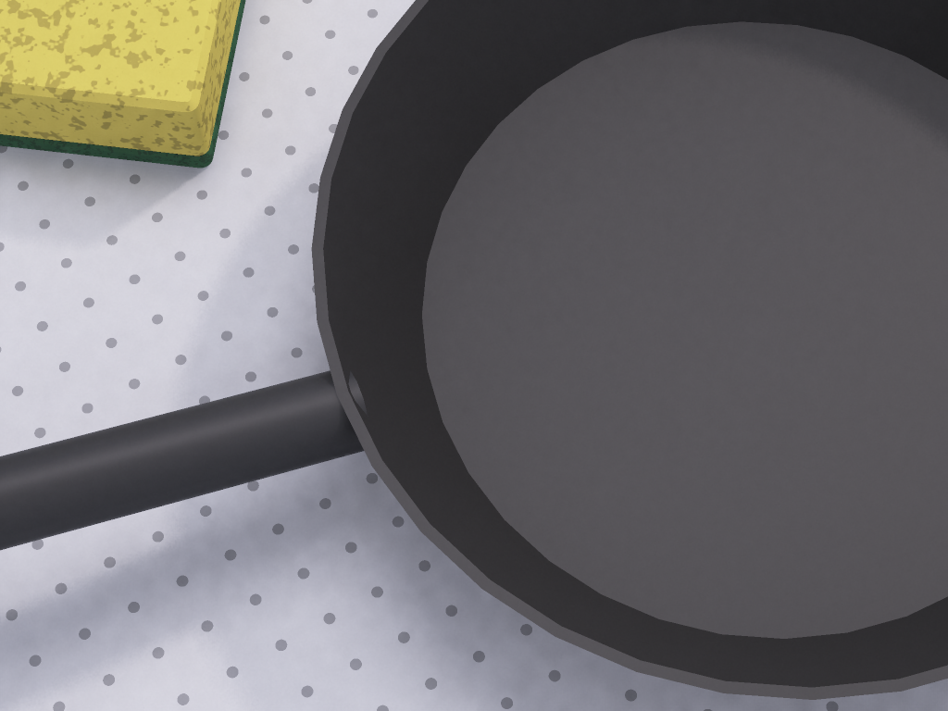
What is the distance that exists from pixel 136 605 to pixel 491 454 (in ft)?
0.332

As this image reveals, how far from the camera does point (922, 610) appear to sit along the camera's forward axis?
1.825 ft

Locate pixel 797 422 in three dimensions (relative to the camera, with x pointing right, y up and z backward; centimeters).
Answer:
(8.7, -1.8, -57.9)

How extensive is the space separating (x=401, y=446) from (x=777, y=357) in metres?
0.111

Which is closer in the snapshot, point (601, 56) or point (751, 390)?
point (751, 390)

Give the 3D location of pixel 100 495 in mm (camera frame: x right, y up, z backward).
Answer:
(-90, -34, -521)

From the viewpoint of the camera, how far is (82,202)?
24.14 inches

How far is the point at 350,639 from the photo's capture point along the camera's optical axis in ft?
1.838

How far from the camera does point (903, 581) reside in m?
0.561

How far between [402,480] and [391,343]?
53 mm

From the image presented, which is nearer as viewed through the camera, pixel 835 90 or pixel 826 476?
pixel 826 476

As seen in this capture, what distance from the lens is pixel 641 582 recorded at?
1.841 feet

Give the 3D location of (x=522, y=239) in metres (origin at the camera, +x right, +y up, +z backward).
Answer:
(0.014, 0.032, -0.602)

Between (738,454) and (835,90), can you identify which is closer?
(738,454)

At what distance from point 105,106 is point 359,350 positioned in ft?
0.340

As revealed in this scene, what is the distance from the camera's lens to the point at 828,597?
0.559 meters

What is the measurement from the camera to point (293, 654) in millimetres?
559

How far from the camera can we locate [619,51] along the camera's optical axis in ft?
2.056

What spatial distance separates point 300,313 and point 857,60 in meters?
0.177

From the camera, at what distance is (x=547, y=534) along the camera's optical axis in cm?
56.7

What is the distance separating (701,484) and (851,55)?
0.462 ft
